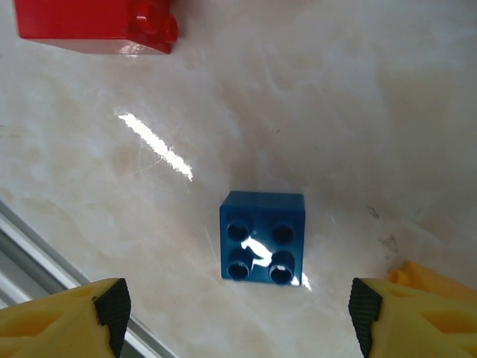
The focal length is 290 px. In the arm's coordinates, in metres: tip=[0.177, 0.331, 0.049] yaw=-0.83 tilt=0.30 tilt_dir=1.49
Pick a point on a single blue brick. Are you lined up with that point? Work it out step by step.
Single blue brick: at (262, 238)
Going straight down, the gripper lands at: (249, 267)
Error right in the picture ≈ 0.004 m
Error up in the picture ≈ 0.011 m
Picture right, in the arm's axes = (cos(yaw), sin(yaw)) = (cos(-0.83), sin(-0.83)) = (0.675, -0.738)
Picture up, in the arm's axes = (-sin(yaw), cos(yaw)) = (0.738, 0.675)
Move = error right × picture right + error up × picture up = 0.004 × (0.675, -0.738) + 0.011 × (0.738, 0.675) = (0.011, 0.004) m
Goal = tip + move = (0.177, 0.331) + (0.011, 0.004) = (0.188, 0.335) m
Distance to move = √(0.011² + 0.004²) = 0.012 m
Lined up (within 0.02 m)? 0.012 < 0.02, so yes
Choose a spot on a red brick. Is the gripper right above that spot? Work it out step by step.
Red brick: at (97, 26)
Going straight down, the gripper lands at: (249, 267)
Error right in the picture ≈ -0.045 m
Error up in the picture ≈ 0.082 m
Picture right, in the arm's axes = (cos(yaw), sin(yaw)) = (cos(-0.83), sin(-0.83)) = (0.675, -0.738)
Picture up, in the arm's axes = (-sin(yaw), cos(yaw)) = (0.738, 0.675)
Move = error right × picture right + error up × picture up = -0.045 × (0.675, -0.738) + 0.082 × (0.738, 0.675) = (0.030, 0.089) m
Goal = tip + move = (0.177, 0.331) + (0.030, 0.089) = (0.207, 0.420) m
Distance to move = √(0.030² + 0.089²) = 0.094 m
Lined up (within 0.02 m)? 0.094 ≥ 0.02, so no
